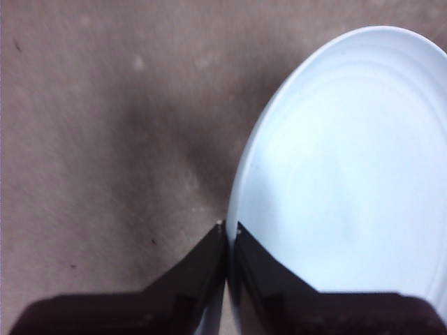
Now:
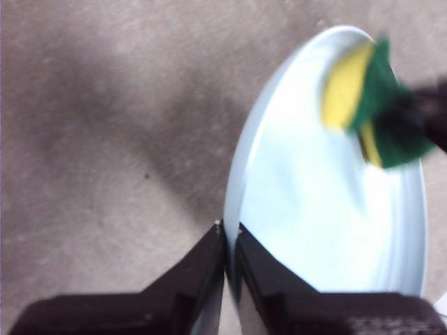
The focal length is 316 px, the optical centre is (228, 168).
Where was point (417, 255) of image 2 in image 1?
out of view
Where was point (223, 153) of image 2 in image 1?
hidden
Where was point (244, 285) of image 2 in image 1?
on the gripper
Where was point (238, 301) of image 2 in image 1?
on the gripper
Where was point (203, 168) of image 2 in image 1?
hidden
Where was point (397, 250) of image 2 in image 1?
out of view
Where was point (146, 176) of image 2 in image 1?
hidden
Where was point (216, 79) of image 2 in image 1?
hidden
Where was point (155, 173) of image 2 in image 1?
hidden
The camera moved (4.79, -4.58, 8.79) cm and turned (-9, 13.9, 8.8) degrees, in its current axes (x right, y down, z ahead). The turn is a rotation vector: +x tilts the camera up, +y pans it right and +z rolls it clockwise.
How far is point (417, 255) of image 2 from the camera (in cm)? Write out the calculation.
In image 1: out of view, so can't triangulate
Depth by eye: about 21.9 cm
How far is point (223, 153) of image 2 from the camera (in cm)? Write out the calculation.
In image 1: hidden, so can't triangulate
Depth by eye: about 27.2 cm
